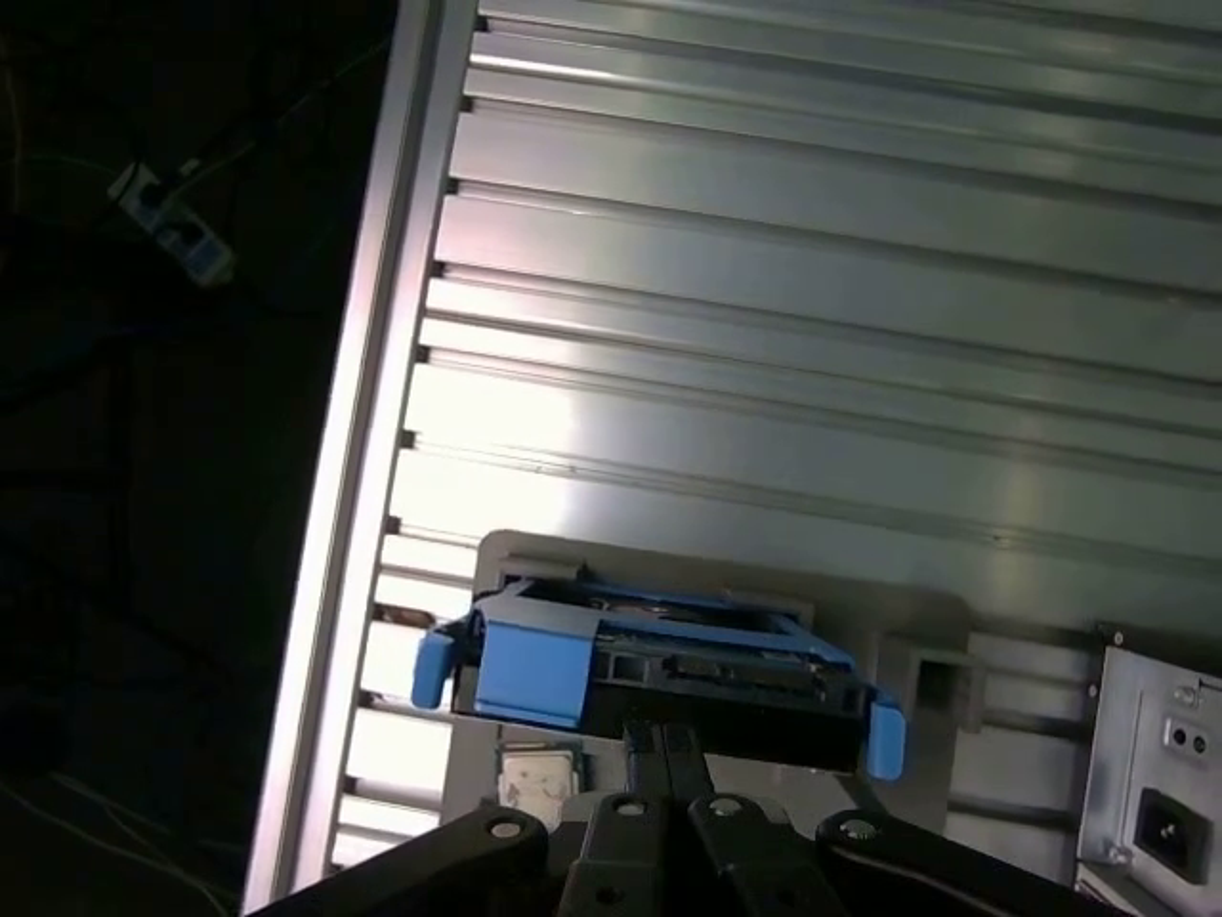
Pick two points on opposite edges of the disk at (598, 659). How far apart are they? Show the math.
Actual size: about 11.4 cm
Edges: (424, 633), (896, 704)
Size in pixels = sqrt((896 - 424)^2 + (704 - 633)^2) = 477 px
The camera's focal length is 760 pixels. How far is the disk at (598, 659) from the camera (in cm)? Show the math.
Depth = focal length * actual size / size in pixels = 760 * 11.4 / 477 = 18.2 cm
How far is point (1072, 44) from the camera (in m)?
0.342
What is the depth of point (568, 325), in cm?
34.4
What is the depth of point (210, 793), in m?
1.150
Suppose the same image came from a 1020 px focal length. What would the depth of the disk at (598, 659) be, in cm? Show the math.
Depth = focal length * actual size / size in pixels = 1020 * 11.4 / 477 = 24.4 cm
